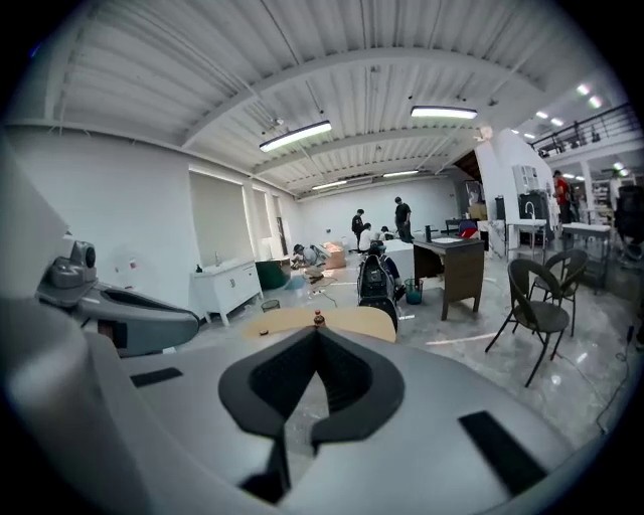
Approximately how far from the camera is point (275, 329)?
94.5 centimetres

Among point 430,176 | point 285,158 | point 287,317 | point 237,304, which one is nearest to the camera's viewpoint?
point 287,317

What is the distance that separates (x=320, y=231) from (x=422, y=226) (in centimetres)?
354.9

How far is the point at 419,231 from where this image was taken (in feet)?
15.448

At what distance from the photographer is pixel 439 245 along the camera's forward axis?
1249mm

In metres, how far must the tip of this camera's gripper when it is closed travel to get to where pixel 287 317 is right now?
1.091

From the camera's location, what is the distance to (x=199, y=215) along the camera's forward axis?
7.259 ft

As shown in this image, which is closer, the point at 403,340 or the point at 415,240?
the point at 403,340

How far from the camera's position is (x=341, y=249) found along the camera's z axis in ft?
13.462

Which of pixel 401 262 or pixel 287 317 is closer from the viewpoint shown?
pixel 287 317

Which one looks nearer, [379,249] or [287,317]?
[287,317]

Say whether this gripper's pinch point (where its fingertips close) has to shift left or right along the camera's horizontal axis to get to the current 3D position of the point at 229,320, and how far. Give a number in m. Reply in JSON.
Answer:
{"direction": "left", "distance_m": 1.365}

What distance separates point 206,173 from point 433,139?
519.9 centimetres

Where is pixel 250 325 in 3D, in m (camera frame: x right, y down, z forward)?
(-0.526, 0.532, 1.014)

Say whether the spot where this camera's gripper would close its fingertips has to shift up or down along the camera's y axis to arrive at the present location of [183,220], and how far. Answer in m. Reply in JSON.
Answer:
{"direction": "up", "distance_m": 0.564}

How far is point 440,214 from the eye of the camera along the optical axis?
4.352 m

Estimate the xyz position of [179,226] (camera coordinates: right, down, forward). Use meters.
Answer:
(-2.099, -0.407, 1.767)

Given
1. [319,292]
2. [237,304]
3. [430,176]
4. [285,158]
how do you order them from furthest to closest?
[430,176] > [285,158] > [319,292] > [237,304]

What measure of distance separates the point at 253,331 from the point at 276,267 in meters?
2.216

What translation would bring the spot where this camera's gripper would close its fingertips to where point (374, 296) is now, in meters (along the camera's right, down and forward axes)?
(0.487, 0.320, 1.171)

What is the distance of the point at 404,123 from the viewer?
223.3 cm

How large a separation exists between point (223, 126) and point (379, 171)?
178.24 inches

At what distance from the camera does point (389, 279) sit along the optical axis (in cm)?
129.7

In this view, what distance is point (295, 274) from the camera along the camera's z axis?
13.184ft

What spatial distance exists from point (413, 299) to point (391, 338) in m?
1.298

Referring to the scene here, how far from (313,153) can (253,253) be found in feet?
8.964

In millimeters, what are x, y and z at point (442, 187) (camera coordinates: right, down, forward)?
(4185, -2293, 4163)
